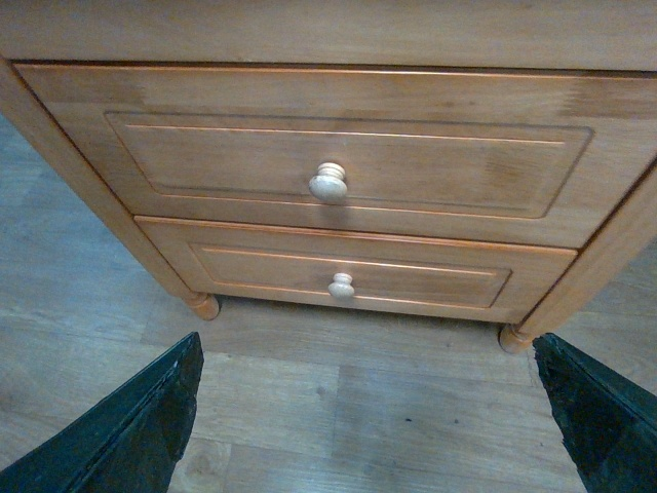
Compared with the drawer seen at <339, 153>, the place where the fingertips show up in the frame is lower.
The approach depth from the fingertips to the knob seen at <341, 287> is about 23.5 centimeters.
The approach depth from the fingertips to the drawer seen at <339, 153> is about 17.8 centimeters.
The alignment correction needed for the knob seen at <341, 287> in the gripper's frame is 0.3 centimeters to the right and 14.8 centimeters down.
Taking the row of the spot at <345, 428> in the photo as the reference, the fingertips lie above it.
